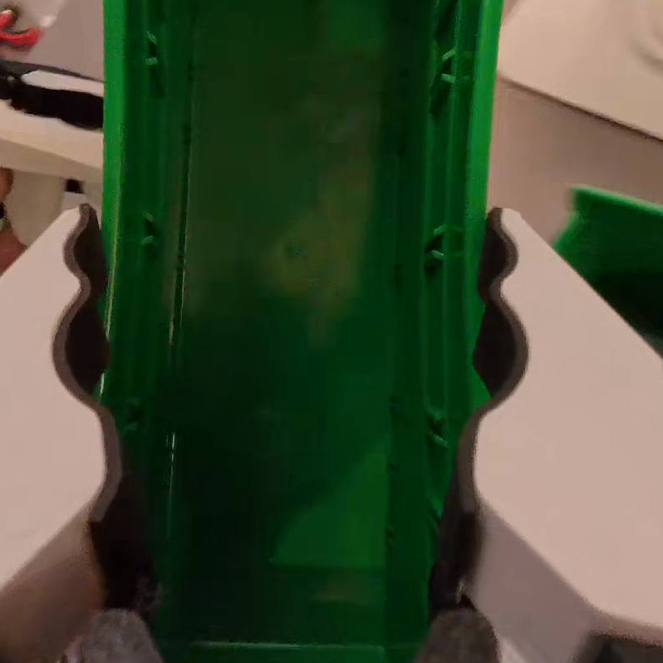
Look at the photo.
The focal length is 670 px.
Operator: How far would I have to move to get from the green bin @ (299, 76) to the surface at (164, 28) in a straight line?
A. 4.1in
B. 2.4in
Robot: B
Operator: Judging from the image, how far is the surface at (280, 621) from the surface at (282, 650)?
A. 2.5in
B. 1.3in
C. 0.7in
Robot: C
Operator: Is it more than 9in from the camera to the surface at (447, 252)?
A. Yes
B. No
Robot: B
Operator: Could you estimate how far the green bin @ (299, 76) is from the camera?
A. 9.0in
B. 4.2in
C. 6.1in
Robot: A
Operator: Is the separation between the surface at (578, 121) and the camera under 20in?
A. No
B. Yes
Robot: B
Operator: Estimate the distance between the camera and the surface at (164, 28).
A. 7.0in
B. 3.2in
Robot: A
